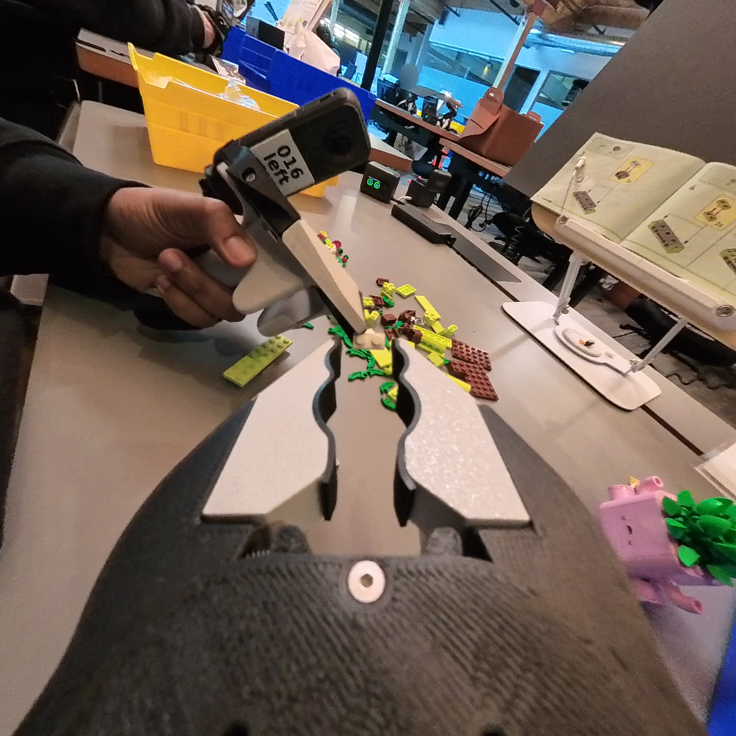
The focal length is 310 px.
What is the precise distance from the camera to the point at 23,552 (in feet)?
0.419

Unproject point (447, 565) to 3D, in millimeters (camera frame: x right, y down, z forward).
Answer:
(13, 33, 52)

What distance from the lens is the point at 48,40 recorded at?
2.048 ft

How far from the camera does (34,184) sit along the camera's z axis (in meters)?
0.195

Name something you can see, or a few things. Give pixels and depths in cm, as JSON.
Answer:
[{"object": "grey table", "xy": [119, 418], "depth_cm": 17.9}, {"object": "yellow bin", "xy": [191, 119], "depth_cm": 42.0}, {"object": "tan plate", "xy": [370, 340], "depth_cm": 15.4}, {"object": "stand", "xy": [613, 256], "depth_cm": 35.3}, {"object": "lime plate", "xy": [257, 360], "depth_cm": 23.3}]

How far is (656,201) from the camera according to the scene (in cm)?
34.5

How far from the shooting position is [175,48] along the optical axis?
0.763m

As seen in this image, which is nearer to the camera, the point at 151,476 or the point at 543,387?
the point at 151,476

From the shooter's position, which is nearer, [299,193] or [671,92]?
[671,92]

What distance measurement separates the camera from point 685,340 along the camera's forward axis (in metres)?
1.595

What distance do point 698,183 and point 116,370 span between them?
0.558 meters

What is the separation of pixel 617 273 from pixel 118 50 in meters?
0.952

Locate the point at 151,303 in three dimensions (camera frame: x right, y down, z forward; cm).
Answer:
(-14.6, -4.3, 20.8)

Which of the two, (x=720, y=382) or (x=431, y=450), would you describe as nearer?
(x=431, y=450)

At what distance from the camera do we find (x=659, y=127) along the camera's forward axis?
35.9 cm

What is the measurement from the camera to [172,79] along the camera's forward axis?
0.519m

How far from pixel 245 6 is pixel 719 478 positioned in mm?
2684

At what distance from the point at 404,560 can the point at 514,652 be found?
0.018 meters
